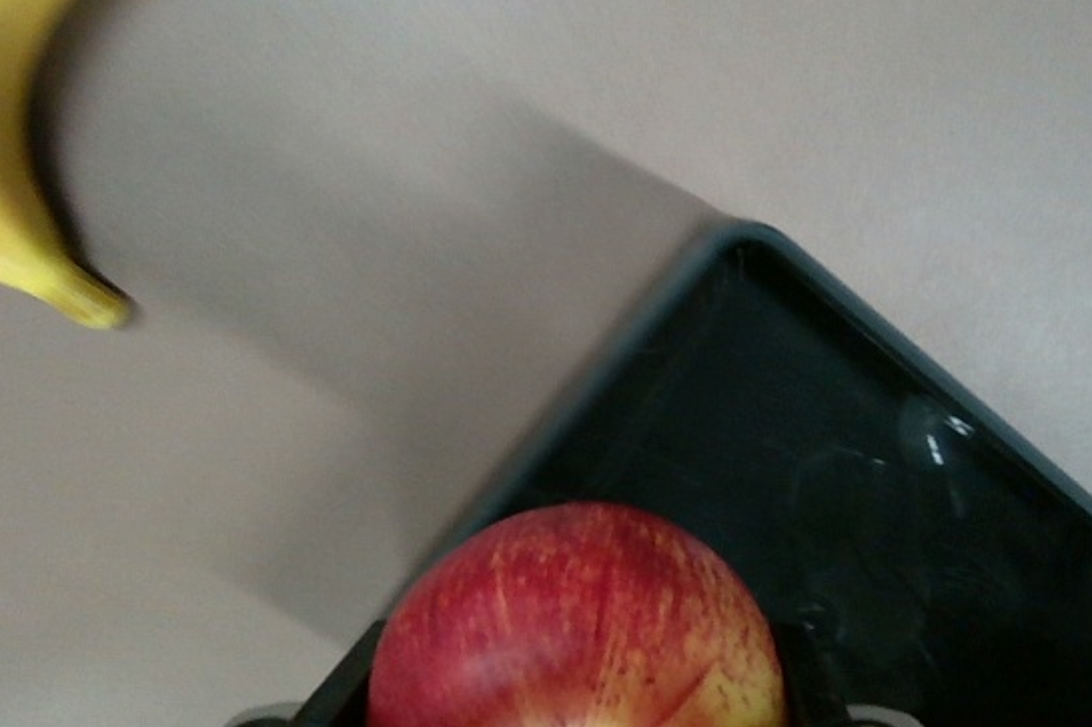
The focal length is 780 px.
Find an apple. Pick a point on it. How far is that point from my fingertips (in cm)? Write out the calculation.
Where the fingertips would meet: pixel (588, 678), depth: about 16.4 cm
Apple: pixel (576, 685), depth: about 11.2 cm
Forward = object depth - fingertip depth = 11.2 - 16.4 = -5.2 cm
Right of the fingertips: about 0.1 cm
Down from the fingertips: about -1.9 cm
Straight-line distance = sqrt(forward^2 + right^2 + down^2) = sqrt((-5.2)^2 + 0.1^2 + (-1.9)^2) = 5.5 cm
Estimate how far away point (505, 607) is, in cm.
11.9
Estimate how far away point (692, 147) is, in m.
0.290
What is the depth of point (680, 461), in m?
0.323
